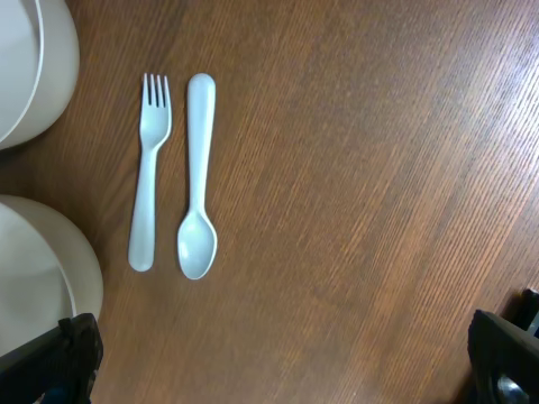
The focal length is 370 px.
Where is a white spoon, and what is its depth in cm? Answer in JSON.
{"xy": [197, 233], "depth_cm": 29.5}
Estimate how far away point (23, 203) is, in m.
0.27
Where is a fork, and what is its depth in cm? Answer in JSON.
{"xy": [155, 127], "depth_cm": 28.8}
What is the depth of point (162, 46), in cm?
28.3
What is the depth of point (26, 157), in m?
0.31
